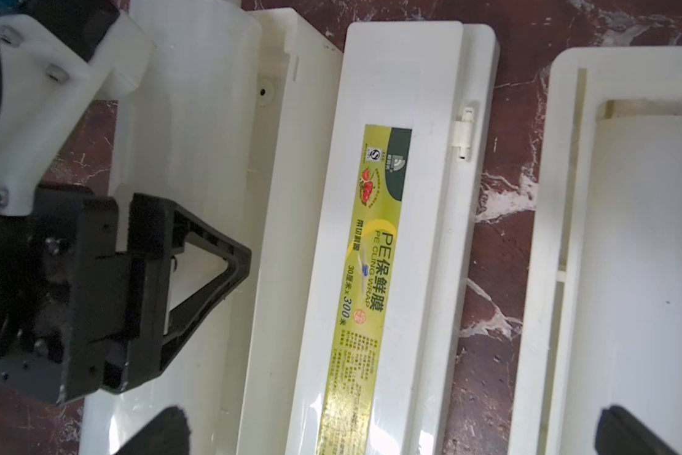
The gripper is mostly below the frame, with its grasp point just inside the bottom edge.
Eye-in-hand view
How far must the arm move sideways so the gripper is aligned with the label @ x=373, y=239, in cm?
Answer: Close to 1.2 centimetres left.
From fingertips to the plastic wrap roll @ x=660, y=208, what's the distance, in cm?
Answer: roughly 12.8 centimetres
How far does the TCP still need to travel forward to reach the level of the label, in cm?
Answer: It's 14.1 centimetres.
